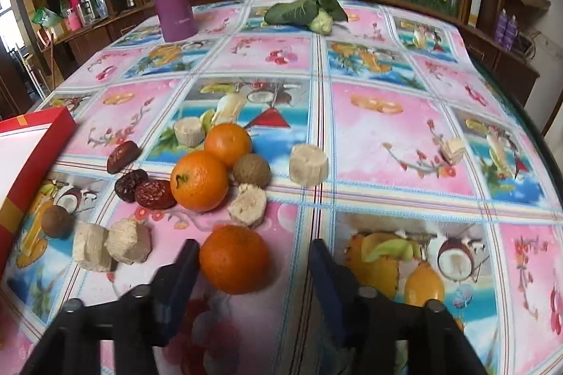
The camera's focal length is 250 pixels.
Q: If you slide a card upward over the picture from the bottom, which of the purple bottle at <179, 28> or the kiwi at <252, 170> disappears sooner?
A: the kiwi
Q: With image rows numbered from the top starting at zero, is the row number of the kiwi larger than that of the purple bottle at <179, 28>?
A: yes
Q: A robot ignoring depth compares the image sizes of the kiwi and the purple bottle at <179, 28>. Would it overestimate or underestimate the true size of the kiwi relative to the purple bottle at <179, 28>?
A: overestimate
